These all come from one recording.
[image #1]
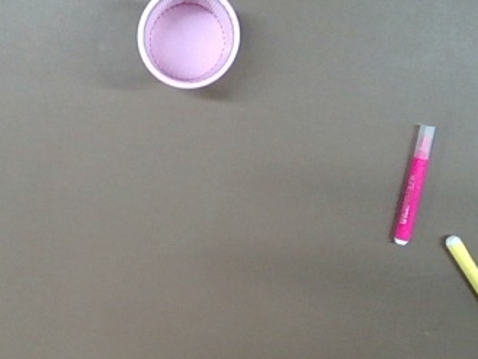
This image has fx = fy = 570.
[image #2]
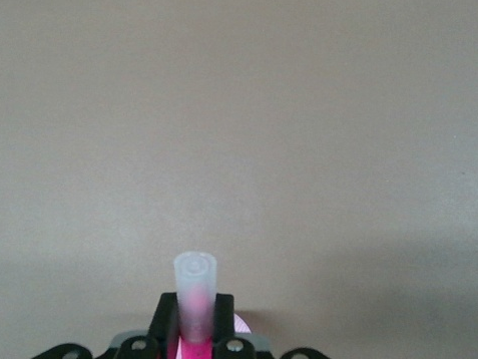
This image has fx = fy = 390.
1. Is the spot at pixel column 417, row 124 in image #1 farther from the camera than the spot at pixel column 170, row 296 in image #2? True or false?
true
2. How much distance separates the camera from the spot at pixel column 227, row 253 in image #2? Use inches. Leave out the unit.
14.1
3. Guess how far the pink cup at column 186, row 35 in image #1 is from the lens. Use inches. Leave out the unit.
23.1
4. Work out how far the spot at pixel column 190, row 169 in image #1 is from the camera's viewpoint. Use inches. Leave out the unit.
24.4
